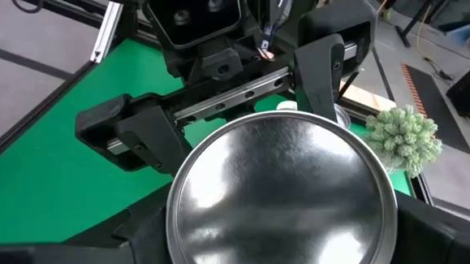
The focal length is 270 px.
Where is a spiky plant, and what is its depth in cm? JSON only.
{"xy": [403, 140], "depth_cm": 49.4}
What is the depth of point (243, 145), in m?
0.077
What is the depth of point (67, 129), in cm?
40.8
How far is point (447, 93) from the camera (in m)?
3.306
